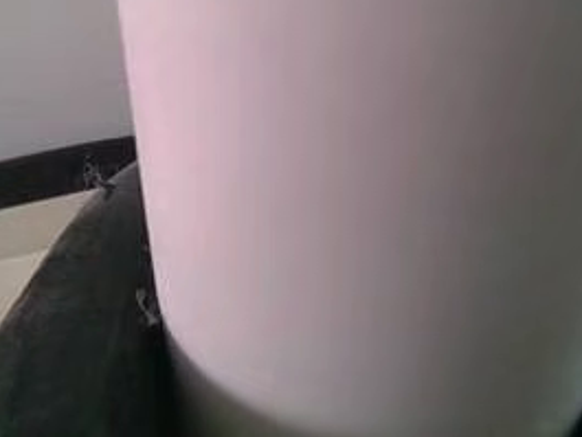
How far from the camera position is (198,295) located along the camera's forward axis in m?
0.062

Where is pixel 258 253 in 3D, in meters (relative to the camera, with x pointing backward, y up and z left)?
(-0.056, -0.002, 0.002)

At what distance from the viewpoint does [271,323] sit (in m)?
0.059

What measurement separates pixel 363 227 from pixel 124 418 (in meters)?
0.022

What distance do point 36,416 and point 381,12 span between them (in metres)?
0.034

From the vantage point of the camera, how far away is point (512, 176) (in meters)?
0.056

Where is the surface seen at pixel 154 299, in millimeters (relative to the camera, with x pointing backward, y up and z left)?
(-68, -6, 10)

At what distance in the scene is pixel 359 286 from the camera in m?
0.056

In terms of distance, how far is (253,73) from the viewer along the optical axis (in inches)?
2.10

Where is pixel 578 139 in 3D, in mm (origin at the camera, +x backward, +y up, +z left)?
(-57, 5, -18)

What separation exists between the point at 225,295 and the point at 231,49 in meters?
0.017

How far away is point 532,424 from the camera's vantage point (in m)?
0.065

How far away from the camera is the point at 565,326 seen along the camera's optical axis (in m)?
0.059

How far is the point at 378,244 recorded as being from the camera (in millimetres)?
54

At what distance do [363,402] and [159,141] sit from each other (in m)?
0.022

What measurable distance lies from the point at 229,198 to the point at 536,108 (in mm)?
20

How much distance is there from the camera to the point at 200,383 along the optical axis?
67 mm
